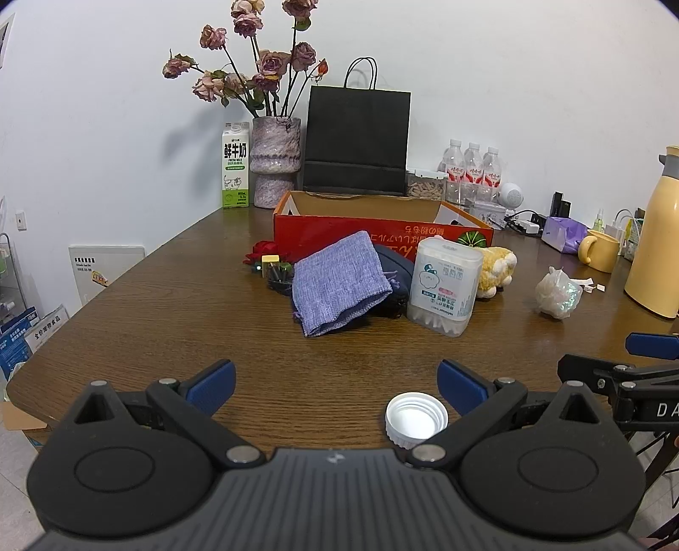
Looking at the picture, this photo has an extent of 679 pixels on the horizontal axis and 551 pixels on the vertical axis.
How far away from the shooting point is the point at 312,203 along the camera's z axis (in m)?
0.627

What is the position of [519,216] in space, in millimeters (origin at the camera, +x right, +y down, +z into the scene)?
(584, -216, 880)

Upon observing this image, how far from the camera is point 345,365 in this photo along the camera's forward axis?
257 millimetres

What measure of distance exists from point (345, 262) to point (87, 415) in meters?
0.276

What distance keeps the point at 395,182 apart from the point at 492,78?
19.25 inches

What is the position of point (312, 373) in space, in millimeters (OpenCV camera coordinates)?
(-19, 71, 245)

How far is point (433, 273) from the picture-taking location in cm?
29.1

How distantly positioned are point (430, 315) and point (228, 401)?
0.204 meters

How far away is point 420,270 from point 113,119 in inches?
43.89

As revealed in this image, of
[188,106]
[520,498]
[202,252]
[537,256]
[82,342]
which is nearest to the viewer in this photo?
[520,498]

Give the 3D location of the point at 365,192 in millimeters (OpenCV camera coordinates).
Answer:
(70, -230, 775)

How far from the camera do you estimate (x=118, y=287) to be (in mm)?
355

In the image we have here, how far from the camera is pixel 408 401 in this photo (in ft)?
0.655

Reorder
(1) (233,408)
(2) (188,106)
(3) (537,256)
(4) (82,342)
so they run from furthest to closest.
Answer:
(2) (188,106), (3) (537,256), (4) (82,342), (1) (233,408)

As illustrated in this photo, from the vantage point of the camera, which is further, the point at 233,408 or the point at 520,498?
the point at 233,408

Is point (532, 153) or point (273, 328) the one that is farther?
point (532, 153)

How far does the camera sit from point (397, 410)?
0.632 feet

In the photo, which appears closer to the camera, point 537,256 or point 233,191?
point 537,256

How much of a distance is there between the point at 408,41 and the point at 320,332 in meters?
0.870

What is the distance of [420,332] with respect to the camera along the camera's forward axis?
1.003 feet

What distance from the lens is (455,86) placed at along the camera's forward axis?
74.6 cm

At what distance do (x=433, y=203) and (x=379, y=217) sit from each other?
0.125m

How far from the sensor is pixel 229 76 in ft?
2.151
